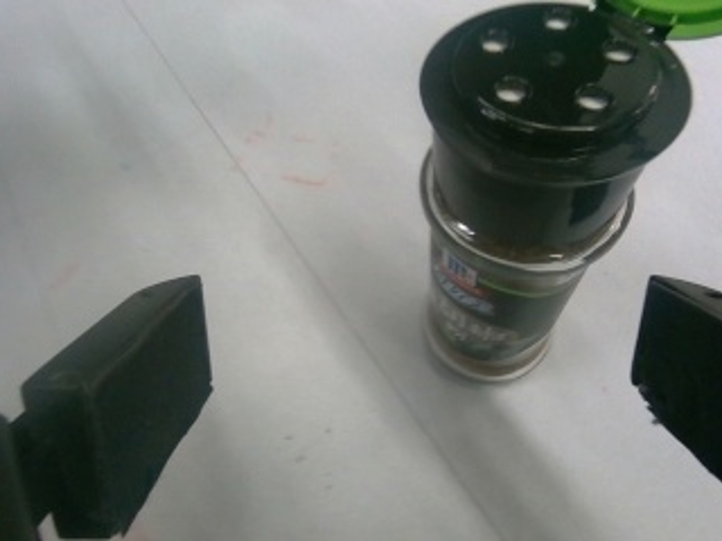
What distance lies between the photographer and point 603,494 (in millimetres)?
136

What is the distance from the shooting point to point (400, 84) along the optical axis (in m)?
0.229

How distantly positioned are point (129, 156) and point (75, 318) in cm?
8.0

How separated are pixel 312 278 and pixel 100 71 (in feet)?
0.581

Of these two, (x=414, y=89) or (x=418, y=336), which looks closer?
(x=418, y=336)

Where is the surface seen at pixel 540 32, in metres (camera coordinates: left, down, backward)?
(-0.030, -0.039, -0.080)

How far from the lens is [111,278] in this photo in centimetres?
19.3

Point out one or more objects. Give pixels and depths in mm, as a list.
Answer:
- jar [529,204]: 77 mm

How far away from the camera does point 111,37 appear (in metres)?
0.273

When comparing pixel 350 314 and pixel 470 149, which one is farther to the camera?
pixel 350 314

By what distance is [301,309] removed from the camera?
176 millimetres

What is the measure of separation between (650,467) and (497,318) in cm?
7.3

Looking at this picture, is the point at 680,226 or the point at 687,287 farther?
the point at 680,226

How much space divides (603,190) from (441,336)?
81mm

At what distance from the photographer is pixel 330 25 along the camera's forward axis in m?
0.257

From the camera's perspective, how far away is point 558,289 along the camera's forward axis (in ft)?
0.334

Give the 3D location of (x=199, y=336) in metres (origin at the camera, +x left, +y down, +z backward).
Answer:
(0.028, 0.011, -0.085)

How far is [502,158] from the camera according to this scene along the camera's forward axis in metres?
0.073
